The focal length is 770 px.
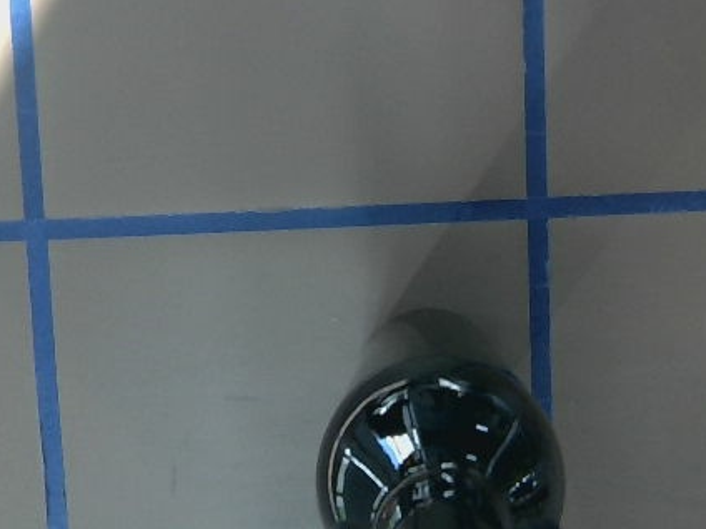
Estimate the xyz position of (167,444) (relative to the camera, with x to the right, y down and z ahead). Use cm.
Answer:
(-9.1, 8.9, 38.1)

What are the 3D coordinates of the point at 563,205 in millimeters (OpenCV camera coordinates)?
(100, -28, 363)

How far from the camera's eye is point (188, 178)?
0.373m

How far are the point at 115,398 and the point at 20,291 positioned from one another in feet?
0.226

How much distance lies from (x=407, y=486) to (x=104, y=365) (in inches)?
9.20

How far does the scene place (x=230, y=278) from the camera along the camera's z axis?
37.5 cm

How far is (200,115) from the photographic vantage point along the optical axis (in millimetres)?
371

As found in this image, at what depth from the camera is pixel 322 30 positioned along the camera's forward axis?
14.39 inches

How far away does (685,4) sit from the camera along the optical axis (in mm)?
354

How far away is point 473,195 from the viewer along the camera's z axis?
1.199ft

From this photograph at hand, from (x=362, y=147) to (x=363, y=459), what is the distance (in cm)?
19.3

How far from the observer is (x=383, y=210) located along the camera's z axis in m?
0.369

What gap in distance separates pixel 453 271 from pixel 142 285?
15.1 cm

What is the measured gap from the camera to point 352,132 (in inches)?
14.46

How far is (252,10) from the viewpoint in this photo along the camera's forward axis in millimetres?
367

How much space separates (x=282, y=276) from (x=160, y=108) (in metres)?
0.098

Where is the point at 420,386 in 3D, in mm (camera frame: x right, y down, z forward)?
(19, 34, 214)

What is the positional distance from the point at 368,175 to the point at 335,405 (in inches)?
4.43
